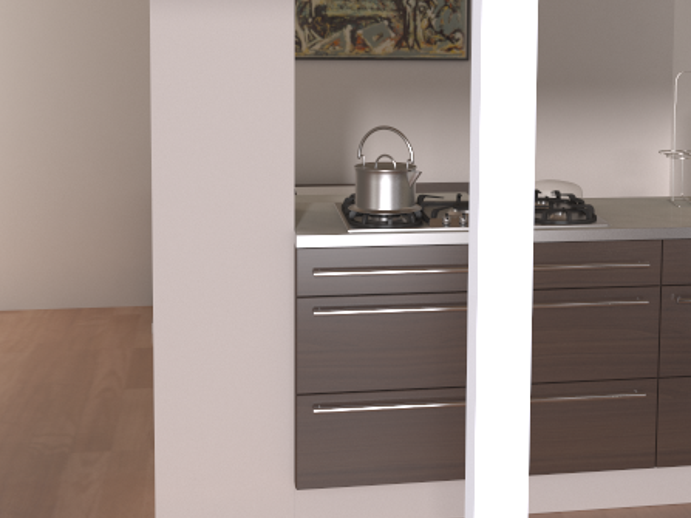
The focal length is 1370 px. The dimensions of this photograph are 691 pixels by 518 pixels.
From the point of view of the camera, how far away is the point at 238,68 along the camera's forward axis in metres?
3.94

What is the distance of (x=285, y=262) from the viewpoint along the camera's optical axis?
4066 mm

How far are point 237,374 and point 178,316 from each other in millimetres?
244

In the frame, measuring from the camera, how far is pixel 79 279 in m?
6.99

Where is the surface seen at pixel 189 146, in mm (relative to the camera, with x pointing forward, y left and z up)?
(3975, 440, 324)

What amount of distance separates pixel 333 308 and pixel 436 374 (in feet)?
1.22

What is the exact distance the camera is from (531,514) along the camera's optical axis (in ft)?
14.1

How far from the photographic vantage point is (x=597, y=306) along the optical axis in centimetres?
410

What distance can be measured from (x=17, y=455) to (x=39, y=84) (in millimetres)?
2407

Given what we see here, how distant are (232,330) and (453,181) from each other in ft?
10.4

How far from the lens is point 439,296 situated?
4.05 meters

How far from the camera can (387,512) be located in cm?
425

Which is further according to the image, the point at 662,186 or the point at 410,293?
the point at 662,186

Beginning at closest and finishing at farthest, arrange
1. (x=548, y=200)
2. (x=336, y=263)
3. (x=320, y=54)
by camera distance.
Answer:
(x=336, y=263)
(x=548, y=200)
(x=320, y=54)

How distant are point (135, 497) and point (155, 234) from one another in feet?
3.19

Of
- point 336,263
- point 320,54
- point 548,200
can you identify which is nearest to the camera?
point 336,263

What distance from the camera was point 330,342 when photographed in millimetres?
4048

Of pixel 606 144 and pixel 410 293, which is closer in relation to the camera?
pixel 410 293

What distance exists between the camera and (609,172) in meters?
7.14

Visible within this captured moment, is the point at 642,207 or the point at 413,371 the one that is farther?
the point at 642,207

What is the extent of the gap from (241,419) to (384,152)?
3.07 meters

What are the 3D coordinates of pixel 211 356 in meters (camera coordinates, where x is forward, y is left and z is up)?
(4.10, 0.38, -0.28)

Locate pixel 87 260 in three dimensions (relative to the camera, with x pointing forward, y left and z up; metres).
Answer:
(6.98, 1.25, 0.00)
